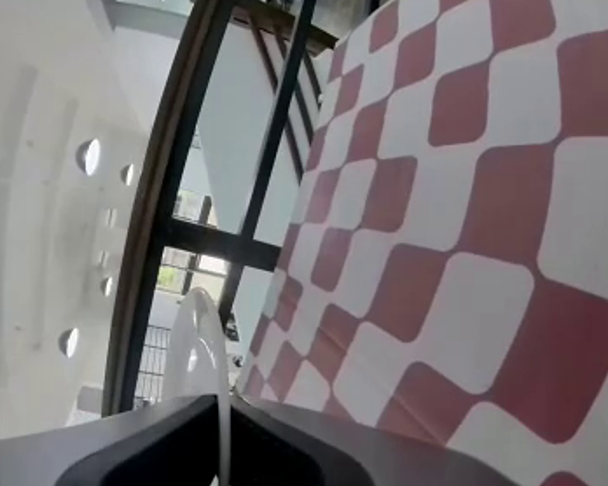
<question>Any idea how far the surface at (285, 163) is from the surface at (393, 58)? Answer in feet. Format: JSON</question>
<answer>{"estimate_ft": 5.5}</answer>
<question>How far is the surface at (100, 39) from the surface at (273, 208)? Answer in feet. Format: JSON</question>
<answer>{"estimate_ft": 9.0}</answer>
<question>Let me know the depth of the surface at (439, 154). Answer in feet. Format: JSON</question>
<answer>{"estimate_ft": 0.8}</answer>
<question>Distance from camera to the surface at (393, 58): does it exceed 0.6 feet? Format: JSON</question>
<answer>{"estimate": true}</answer>
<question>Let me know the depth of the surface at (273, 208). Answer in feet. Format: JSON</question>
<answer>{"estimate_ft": 6.3}</answer>
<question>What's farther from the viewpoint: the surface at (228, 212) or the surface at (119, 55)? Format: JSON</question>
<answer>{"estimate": "surface at (119, 55)"}</answer>
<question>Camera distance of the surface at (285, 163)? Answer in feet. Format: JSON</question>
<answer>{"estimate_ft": 6.4}</answer>
